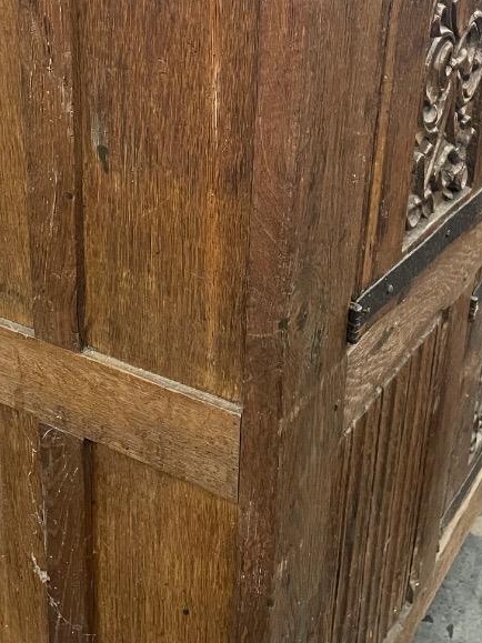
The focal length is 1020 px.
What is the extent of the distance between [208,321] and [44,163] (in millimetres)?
263

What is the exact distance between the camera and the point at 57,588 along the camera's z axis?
1.46 meters

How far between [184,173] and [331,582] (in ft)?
2.29

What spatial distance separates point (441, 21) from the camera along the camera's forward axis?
51.4 inches

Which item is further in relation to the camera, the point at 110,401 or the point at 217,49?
the point at 110,401

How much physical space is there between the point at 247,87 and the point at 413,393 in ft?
2.56

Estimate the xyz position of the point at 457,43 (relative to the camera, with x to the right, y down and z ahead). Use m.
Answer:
(0.30, -0.38, 1.38)

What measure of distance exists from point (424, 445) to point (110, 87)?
950 millimetres

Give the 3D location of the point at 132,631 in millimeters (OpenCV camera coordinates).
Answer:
(-145, 411, 1427)

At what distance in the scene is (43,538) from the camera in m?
1.43

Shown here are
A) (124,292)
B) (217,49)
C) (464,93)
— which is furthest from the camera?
(464,93)

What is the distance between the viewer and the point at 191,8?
982mm

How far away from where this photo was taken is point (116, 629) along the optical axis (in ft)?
4.73

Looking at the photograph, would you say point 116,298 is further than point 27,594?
No

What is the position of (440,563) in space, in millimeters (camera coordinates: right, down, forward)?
(398, 477, 2106)

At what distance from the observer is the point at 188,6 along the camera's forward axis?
3.23ft

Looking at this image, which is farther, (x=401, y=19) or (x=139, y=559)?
(x=139, y=559)

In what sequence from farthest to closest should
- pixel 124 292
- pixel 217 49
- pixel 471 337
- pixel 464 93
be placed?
pixel 471 337 → pixel 464 93 → pixel 124 292 → pixel 217 49

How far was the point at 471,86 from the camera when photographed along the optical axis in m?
1.50

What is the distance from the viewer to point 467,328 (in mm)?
1817

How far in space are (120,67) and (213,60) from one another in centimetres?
12

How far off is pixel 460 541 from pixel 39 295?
1.31 metres

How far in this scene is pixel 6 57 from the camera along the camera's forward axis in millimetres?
1143
